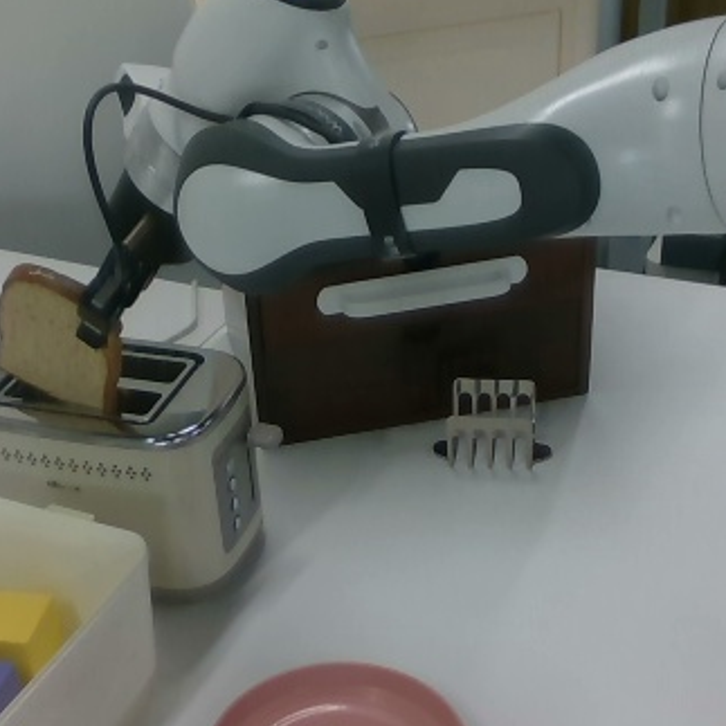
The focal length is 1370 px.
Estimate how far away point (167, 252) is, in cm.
96.4
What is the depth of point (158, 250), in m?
0.962
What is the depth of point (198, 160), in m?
0.782
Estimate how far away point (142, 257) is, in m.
0.967
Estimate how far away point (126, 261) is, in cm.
97.3
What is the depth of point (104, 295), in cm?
97.8
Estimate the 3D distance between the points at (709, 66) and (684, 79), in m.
0.013
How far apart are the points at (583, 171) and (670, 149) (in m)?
0.043
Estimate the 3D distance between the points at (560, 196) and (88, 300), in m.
0.398
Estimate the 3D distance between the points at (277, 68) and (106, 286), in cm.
22.5
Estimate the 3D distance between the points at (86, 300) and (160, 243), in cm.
7.0
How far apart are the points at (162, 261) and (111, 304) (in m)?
0.049
